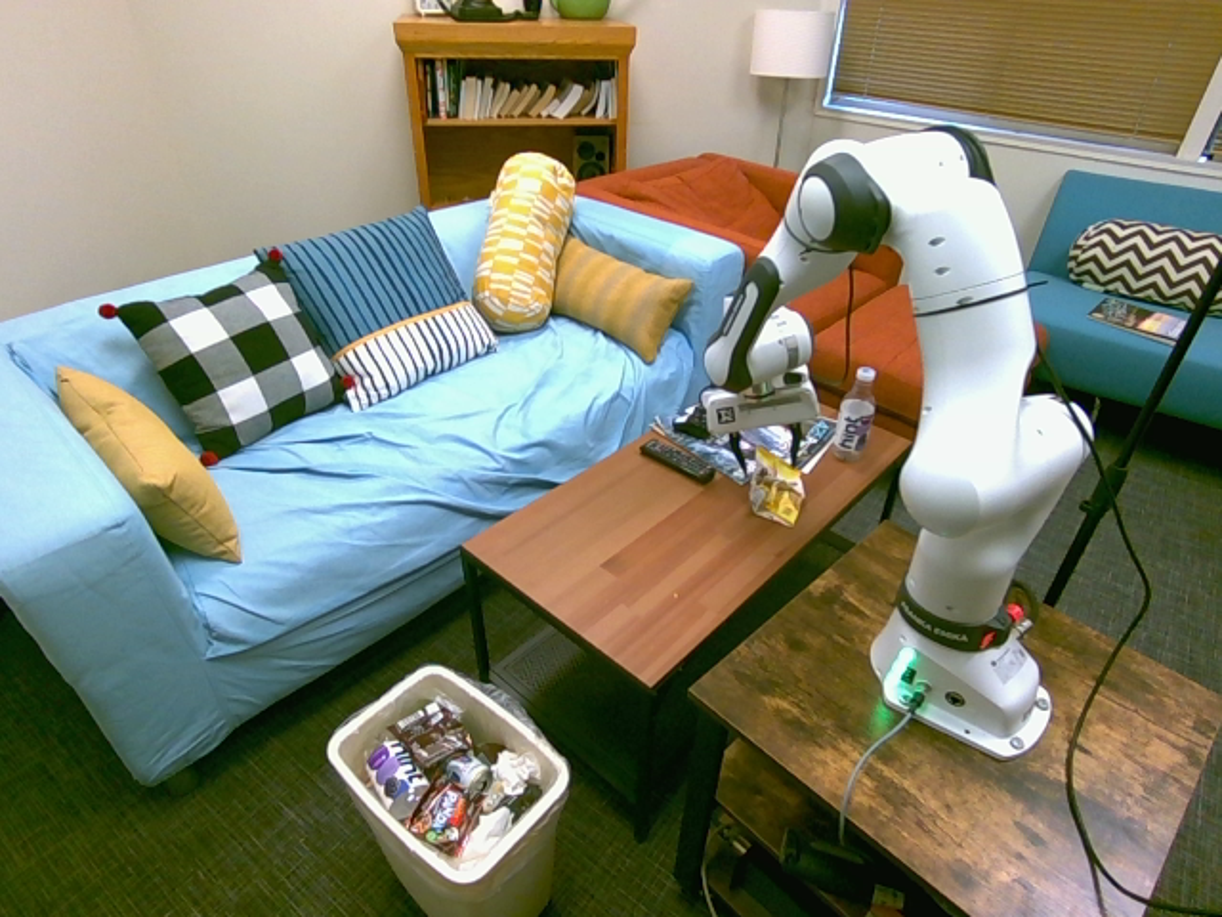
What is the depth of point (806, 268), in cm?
99.5
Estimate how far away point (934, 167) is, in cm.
79.4
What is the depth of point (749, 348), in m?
1.112
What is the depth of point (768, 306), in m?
1.041
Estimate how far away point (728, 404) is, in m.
1.337
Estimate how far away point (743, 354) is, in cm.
111.9
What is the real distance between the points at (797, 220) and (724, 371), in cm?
26.2
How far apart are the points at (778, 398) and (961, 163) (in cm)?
56.7
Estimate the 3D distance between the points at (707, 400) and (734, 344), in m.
0.233
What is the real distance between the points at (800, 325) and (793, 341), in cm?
2.9
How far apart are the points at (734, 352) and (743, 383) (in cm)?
5.5
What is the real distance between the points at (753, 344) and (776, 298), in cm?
9.3
